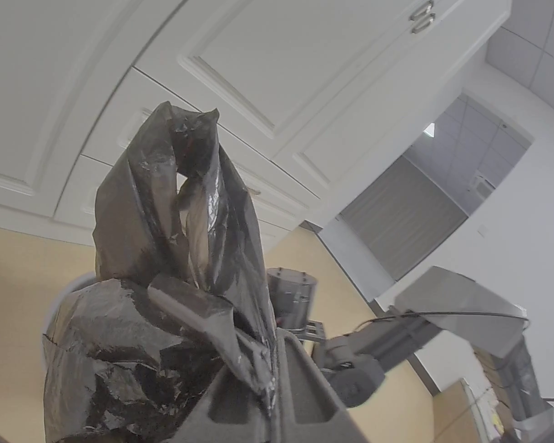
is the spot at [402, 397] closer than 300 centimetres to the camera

yes

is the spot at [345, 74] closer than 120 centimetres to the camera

yes

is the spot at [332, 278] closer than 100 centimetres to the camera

no

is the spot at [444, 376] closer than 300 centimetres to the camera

yes

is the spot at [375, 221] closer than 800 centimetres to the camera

yes

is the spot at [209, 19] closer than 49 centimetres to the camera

yes

